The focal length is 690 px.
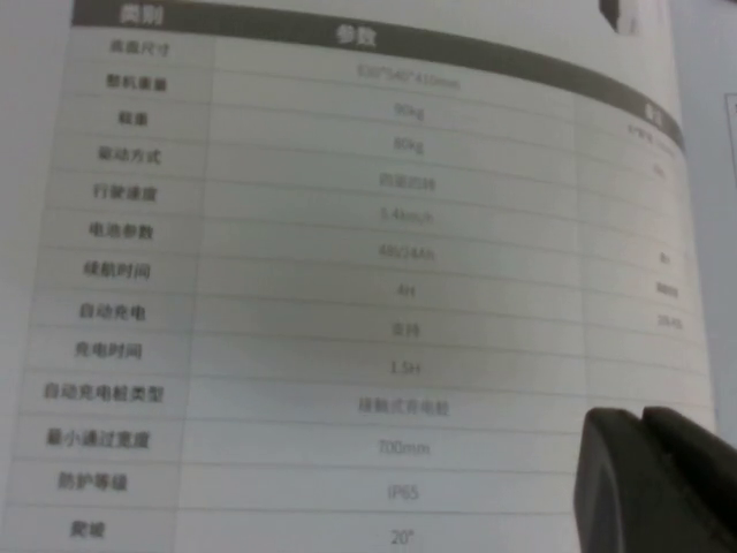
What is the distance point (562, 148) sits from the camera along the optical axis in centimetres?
18.7

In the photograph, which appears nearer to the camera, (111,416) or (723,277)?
(111,416)

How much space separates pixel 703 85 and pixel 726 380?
97mm

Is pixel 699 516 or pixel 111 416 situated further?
pixel 111 416

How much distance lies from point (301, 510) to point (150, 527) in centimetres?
3.1

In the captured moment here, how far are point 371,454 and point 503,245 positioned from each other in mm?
61

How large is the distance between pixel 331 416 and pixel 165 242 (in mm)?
53

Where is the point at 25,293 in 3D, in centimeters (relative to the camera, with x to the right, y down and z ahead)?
(-7.1, 0.2, 14.7)

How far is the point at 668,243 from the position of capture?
0.198 metres

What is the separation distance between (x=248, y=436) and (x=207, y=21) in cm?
9.8

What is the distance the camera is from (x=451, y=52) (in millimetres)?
180

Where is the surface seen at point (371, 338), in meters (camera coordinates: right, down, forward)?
(0.002, 0.012, 0.157)

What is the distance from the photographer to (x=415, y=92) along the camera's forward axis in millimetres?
174

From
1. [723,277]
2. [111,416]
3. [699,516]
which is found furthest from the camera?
[723,277]

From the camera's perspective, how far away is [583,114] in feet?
0.633

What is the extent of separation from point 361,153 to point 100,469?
90 millimetres

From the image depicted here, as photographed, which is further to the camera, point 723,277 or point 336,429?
point 723,277

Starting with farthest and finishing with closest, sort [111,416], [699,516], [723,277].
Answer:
[723,277], [111,416], [699,516]

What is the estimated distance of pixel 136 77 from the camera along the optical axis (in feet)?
0.530

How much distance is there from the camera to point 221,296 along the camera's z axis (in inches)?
6.06

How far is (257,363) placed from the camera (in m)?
0.152

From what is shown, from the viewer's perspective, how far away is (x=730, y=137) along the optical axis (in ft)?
0.741

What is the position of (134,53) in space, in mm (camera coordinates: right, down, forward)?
(-53, -54, 163)
